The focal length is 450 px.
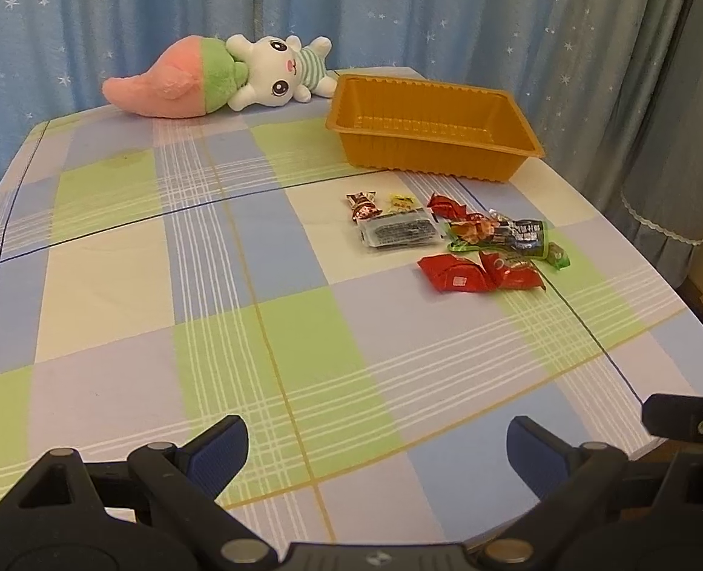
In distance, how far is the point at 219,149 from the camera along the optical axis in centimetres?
60.5

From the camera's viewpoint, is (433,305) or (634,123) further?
(634,123)

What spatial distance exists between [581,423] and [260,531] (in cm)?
26.7

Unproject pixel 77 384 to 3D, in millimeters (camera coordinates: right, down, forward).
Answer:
(-239, 81, 334)

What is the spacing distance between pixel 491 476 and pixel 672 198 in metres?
1.345

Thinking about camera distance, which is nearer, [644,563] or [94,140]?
[644,563]

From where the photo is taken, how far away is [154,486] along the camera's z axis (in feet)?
0.251

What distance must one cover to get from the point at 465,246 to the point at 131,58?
2.557 ft

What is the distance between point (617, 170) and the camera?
134.3cm

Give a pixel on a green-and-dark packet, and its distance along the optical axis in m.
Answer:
(502, 233), 0.461 m

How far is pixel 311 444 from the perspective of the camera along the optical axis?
315 millimetres

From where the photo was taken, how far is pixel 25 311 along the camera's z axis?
38.4 centimetres

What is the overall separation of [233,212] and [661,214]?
1.371 meters

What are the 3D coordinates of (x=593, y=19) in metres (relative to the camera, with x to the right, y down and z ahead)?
(0.712, -0.827, 1.054)

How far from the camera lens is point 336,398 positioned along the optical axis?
1.130 feet

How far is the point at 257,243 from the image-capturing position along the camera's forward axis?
18.45 inches

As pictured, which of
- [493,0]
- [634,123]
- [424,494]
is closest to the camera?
[424,494]

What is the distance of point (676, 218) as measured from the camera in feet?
3.959

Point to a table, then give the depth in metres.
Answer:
[87, 317], 0.385 metres

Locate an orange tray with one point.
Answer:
[432,135]
